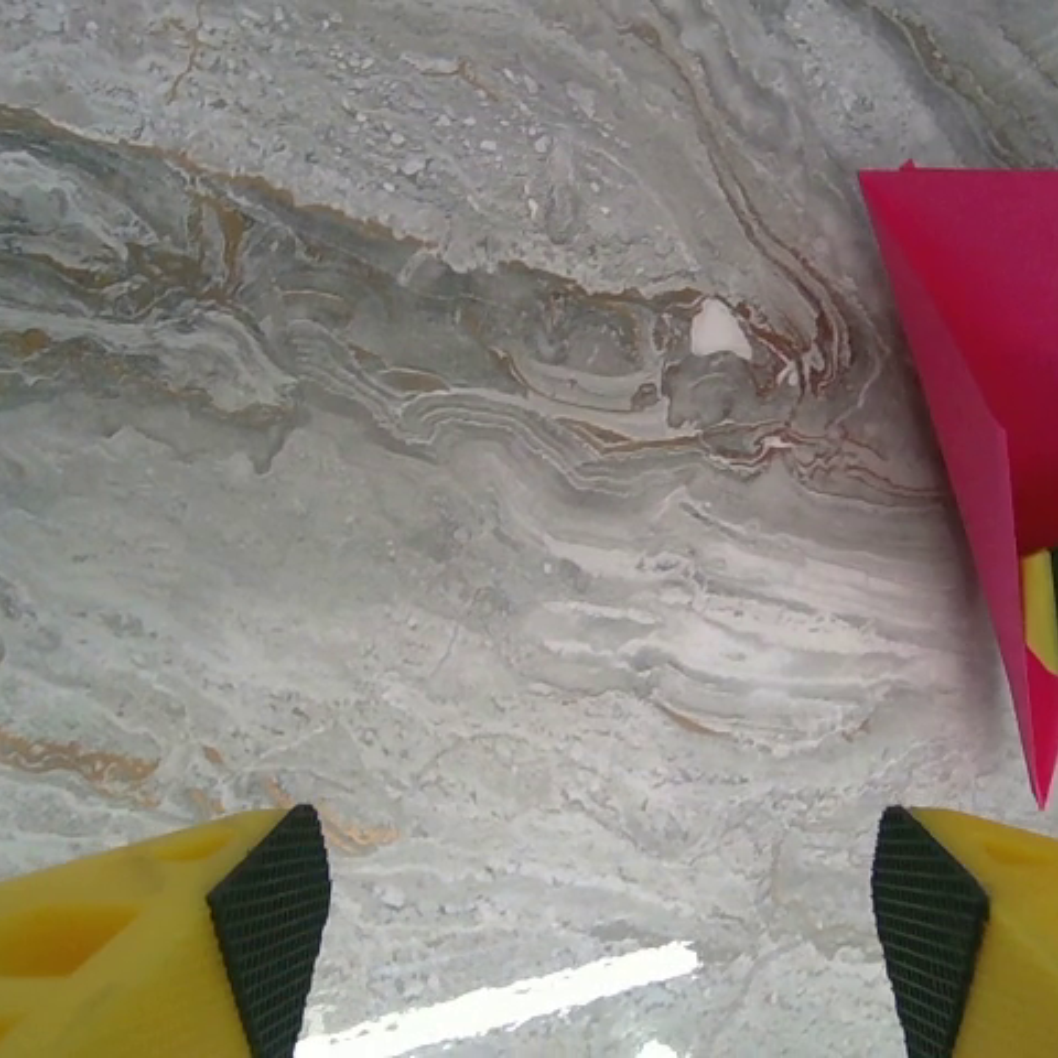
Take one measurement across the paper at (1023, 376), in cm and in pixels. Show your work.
Actual size: about 17.9 cm
Opposite edges: (1018, 730), (1027, 172)
Size in the image = sqrt((1027 - 1018)^2 + (730 - 172)^2) = 558 px
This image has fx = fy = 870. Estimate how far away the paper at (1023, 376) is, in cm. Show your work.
Depth = focal length * actual size / size in the image = 870 * 17.9 / 558 = 27.9 cm
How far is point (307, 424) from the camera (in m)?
0.20
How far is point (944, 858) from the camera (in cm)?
7.6
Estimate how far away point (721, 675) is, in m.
0.24
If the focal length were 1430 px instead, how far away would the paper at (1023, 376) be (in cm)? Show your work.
Depth = focal length * actual size / size in the image = 1430 * 17.9 / 558 = 45.9 cm
